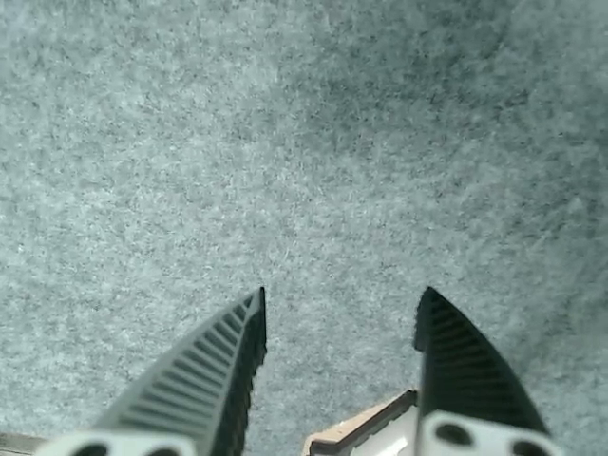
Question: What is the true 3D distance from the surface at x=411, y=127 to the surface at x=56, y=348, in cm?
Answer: They're about 20.5cm apart.

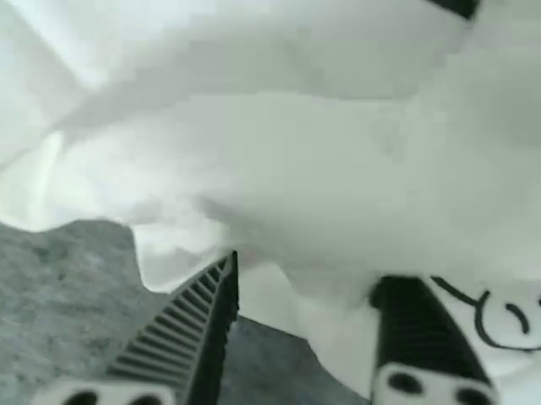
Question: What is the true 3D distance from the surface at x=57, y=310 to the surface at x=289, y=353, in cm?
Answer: They're about 9.8cm apart.

